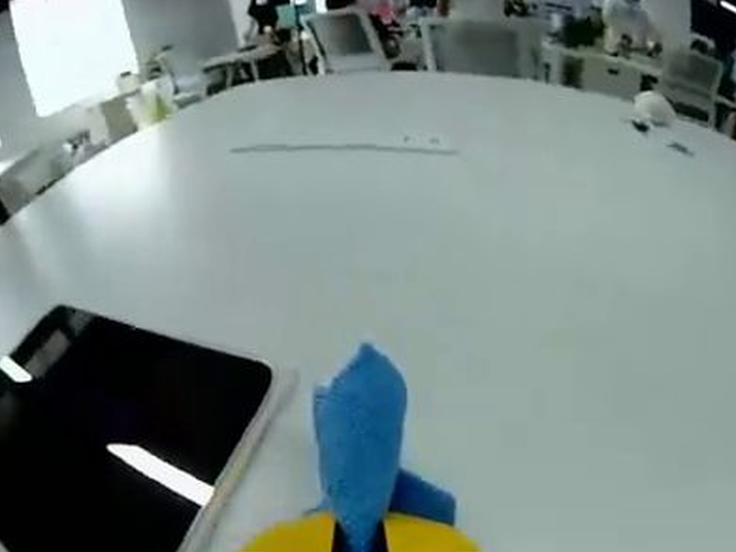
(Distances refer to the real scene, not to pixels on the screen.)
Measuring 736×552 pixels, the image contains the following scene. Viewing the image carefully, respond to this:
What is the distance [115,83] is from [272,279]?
14.579ft

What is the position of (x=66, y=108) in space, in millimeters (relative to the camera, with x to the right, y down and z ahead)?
(-3453, -2181, 3411)

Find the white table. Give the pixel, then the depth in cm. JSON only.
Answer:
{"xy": [561, 251], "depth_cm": 25.6}

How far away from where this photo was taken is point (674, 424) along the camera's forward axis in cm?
14.2

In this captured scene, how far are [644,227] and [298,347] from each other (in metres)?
0.301

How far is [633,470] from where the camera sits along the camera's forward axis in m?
0.129

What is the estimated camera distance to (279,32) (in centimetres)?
361.9

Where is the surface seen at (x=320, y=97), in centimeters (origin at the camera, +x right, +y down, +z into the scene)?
(-8.5, -35.2, 71.8)

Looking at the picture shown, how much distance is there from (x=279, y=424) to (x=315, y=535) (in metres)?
0.088

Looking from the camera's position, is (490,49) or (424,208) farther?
(490,49)

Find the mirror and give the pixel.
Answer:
(102, 449)

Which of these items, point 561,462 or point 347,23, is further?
point 347,23

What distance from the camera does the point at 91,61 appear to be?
138.12 inches

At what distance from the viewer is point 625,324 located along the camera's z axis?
197 millimetres

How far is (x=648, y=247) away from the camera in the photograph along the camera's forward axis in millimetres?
259

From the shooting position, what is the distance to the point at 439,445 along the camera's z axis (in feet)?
0.497

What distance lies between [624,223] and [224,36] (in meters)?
6.528

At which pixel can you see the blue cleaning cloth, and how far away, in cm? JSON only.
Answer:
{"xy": [358, 422], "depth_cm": 10.9}

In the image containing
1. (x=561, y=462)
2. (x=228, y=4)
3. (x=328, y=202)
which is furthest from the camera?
(x=228, y=4)

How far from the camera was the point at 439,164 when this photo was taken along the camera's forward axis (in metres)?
0.383
